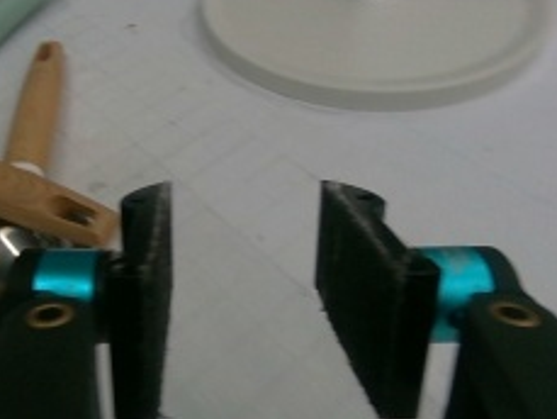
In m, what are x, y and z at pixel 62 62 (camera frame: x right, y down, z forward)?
(-0.128, -0.088, 0.298)

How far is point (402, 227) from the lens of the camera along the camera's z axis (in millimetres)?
235

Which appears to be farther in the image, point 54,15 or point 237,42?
point 54,15

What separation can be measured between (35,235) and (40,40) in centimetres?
18.1

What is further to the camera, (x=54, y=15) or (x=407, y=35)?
(x=54, y=15)

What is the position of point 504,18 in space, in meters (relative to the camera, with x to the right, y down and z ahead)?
(0.125, -0.108, 0.320)

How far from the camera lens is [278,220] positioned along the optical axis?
0.235m

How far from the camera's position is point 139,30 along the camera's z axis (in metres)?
0.336

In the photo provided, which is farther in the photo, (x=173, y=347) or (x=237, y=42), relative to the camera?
(x=237, y=42)

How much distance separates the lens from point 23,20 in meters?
0.345

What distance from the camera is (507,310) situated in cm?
7.6

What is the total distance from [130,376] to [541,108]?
0.885 feet

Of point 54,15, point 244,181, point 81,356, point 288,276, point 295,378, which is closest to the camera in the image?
point 81,356

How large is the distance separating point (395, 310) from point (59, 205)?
0.162m

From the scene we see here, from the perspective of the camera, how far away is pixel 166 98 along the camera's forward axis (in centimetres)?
28.9

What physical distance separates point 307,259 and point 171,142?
0.096 metres

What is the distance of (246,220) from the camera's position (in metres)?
0.235

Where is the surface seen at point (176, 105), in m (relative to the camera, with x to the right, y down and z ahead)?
(-0.056, -0.057, 0.285)

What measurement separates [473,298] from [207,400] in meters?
0.128

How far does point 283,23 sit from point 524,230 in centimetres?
17.6

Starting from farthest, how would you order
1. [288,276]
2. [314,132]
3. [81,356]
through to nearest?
[314,132] > [288,276] > [81,356]

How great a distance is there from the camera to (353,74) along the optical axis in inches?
11.26

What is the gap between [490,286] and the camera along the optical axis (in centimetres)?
8.2
